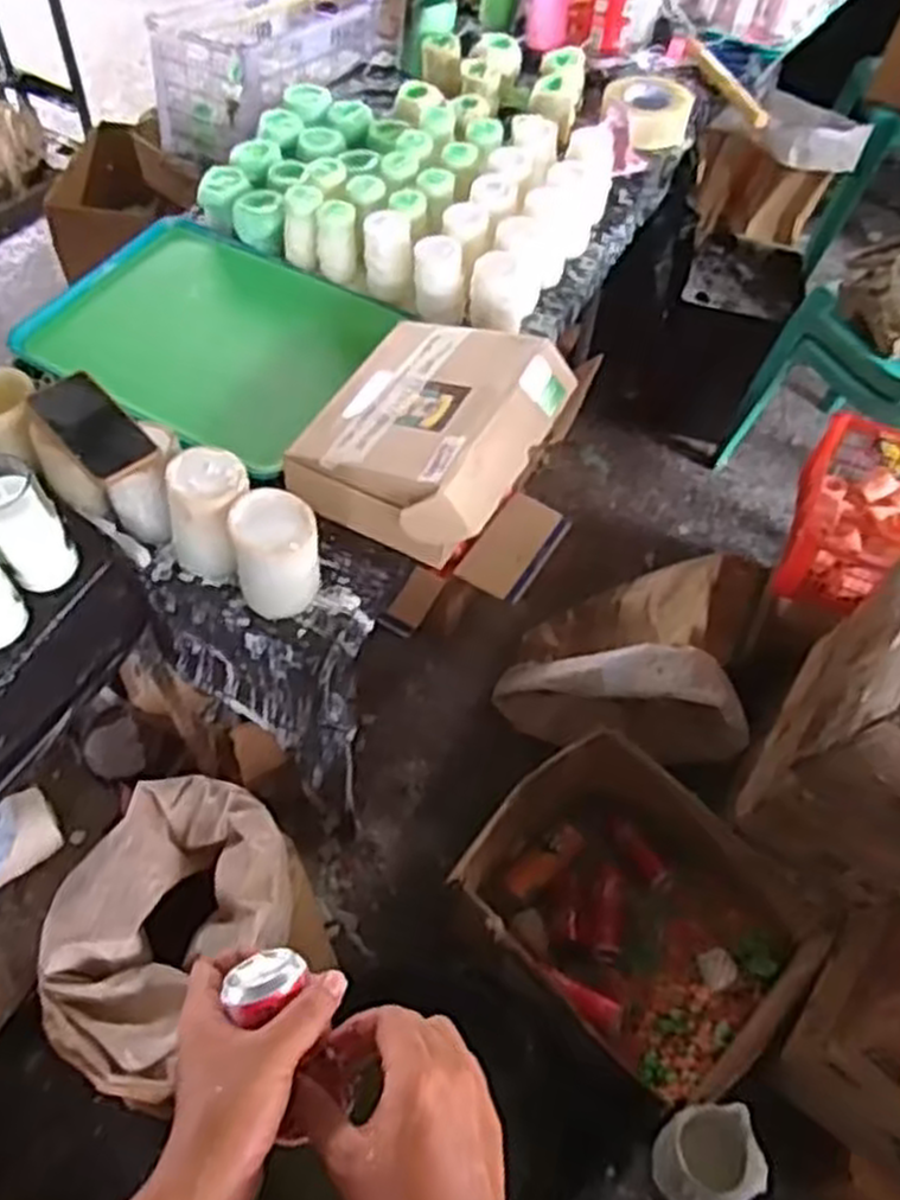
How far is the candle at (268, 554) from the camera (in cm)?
95.4
